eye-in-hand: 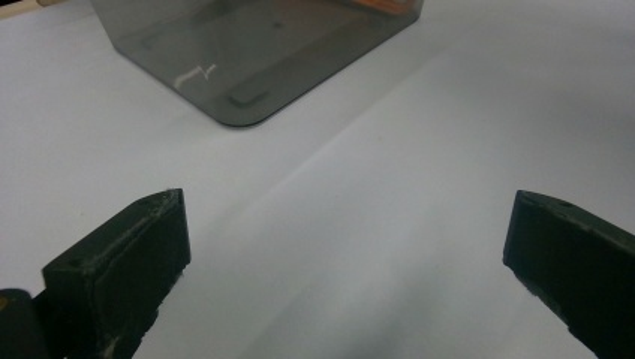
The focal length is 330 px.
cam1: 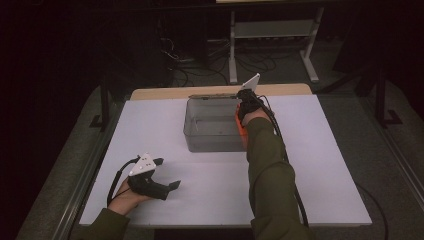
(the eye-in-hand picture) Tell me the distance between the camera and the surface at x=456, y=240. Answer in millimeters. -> 157
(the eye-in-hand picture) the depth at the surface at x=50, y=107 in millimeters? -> 213
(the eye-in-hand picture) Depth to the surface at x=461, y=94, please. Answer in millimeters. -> 227
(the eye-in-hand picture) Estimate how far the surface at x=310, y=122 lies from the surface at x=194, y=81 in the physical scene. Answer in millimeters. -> 73
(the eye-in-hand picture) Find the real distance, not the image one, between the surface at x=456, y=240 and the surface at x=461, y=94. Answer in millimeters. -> 118
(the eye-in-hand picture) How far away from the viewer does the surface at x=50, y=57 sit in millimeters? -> 248
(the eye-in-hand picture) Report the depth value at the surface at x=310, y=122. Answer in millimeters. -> 207
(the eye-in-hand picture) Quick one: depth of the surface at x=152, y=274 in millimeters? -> 70
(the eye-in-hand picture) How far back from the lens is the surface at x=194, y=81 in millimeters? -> 191
